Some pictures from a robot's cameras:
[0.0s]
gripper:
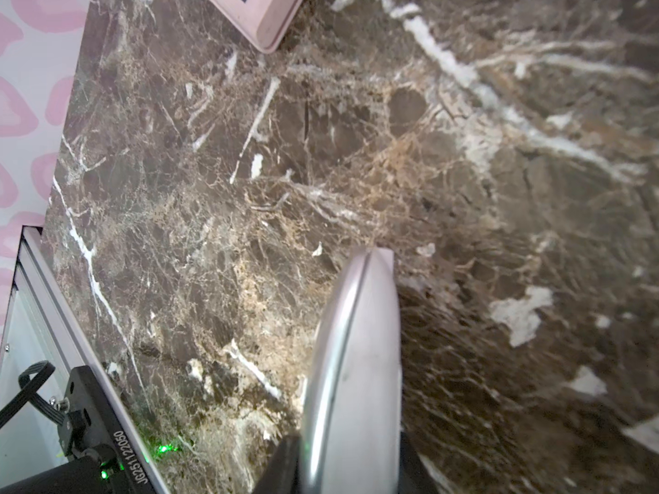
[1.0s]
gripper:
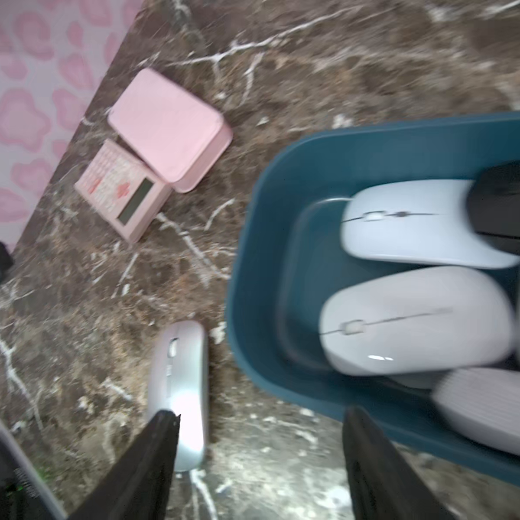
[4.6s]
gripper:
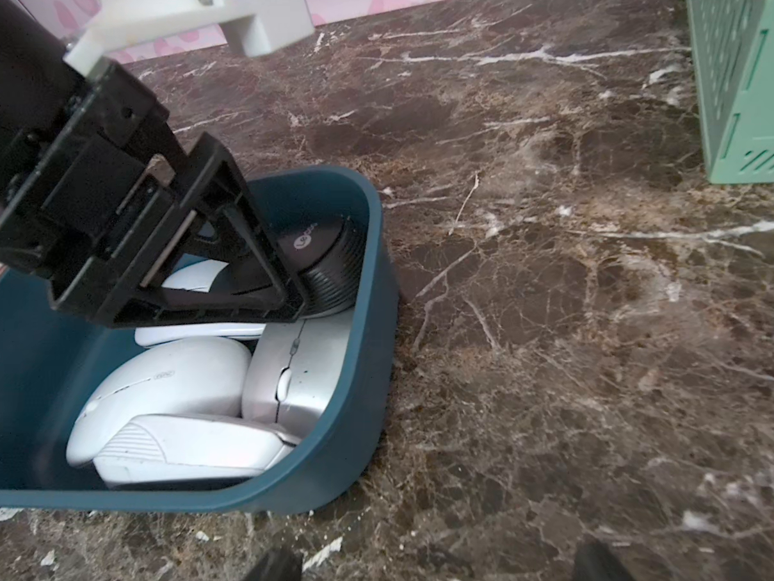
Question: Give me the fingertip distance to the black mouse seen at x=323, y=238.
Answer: 15.6 centimetres

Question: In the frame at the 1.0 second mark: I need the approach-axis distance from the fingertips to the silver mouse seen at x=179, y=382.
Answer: 10.9 centimetres

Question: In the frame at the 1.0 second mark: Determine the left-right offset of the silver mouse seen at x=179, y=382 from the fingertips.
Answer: left by 6.4 centimetres

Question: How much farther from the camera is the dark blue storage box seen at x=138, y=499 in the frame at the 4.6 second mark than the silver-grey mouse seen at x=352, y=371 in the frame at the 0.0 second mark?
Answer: 8.0 centimetres

